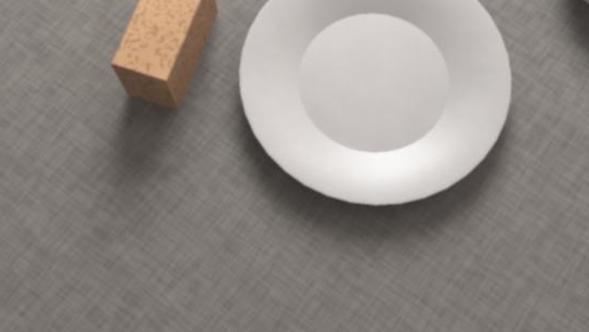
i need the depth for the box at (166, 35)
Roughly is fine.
53cm
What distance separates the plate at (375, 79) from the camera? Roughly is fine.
57cm
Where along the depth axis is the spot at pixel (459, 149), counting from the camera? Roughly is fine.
54cm
